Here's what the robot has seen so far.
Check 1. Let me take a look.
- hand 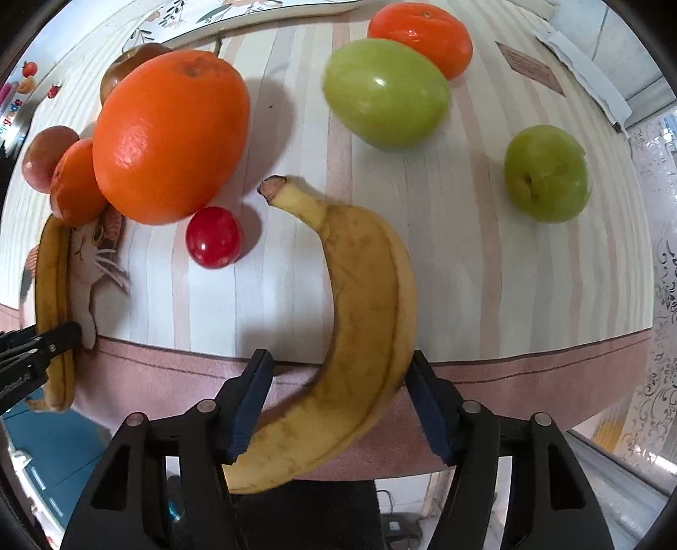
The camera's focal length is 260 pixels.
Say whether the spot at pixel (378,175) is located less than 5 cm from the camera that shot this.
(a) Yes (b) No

b

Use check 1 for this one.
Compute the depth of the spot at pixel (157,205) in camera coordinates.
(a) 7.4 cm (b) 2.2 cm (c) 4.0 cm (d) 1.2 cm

a

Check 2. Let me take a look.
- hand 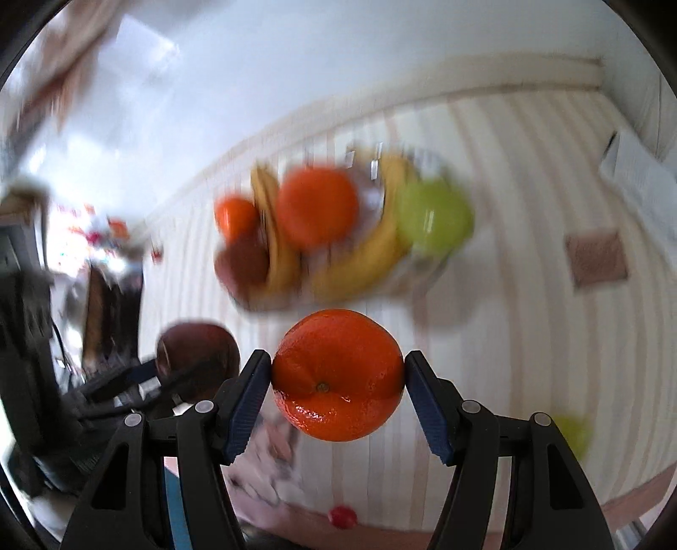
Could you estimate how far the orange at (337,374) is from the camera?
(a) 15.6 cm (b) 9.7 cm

b

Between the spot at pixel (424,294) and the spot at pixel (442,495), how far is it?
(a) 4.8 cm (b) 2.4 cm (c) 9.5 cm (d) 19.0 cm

d

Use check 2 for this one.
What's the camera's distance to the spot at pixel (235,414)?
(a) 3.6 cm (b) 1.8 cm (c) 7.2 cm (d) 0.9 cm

c

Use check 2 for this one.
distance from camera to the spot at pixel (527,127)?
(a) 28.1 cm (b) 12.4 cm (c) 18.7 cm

c

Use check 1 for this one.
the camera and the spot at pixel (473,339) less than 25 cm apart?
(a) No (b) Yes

b

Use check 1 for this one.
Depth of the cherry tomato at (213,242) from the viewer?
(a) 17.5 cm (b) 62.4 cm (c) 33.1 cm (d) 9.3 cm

d

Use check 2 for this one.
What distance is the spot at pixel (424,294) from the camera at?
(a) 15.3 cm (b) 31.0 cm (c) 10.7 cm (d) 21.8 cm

d

